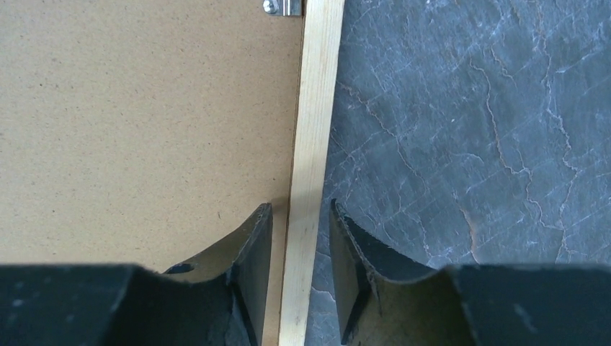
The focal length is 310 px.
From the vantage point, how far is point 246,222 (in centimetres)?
11.5

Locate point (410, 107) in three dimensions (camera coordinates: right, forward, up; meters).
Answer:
(0.054, 0.156, 0.033)

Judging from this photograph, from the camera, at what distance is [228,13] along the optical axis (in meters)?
0.128

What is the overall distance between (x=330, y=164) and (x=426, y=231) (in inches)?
2.88

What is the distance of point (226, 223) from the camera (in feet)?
0.530

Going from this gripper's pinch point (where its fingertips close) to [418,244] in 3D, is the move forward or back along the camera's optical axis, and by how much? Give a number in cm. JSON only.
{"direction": "forward", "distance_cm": 3.7}

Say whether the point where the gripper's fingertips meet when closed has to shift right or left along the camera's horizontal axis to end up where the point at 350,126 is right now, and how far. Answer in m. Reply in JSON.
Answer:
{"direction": "right", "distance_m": 0.025}

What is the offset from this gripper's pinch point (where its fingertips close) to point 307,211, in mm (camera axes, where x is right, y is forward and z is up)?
(3, 4, -2)

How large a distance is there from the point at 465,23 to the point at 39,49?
0.185 m

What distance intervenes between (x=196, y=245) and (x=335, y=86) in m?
0.108

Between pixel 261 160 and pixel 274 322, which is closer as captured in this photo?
pixel 261 160

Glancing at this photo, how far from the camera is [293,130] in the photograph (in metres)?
0.148

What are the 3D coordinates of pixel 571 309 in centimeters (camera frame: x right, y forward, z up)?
(2.7, 3.2, -1.4)

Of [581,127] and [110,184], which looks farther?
[581,127]

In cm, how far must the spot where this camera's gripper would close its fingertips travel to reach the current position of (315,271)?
5.5

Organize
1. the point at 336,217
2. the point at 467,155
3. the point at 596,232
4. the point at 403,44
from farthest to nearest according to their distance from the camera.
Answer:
the point at 596,232
the point at 467,155
the point at 403,44
the point at 336,217

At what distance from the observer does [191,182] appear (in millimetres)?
151

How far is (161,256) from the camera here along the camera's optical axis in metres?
0.163

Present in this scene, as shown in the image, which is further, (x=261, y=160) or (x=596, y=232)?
(x=596, y=232)

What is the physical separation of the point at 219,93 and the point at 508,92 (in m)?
0.144

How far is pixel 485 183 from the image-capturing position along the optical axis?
0.579 ft

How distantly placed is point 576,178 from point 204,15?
219 millimetres

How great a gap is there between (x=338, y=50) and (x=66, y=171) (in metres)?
0.135

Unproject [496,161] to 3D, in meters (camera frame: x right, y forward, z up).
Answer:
(0.107, 0.172, 0.007)

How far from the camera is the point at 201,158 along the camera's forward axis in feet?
0.483

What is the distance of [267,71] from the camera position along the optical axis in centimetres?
13.7

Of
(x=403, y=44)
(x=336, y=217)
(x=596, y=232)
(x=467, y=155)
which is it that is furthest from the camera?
(x=596, y=232)
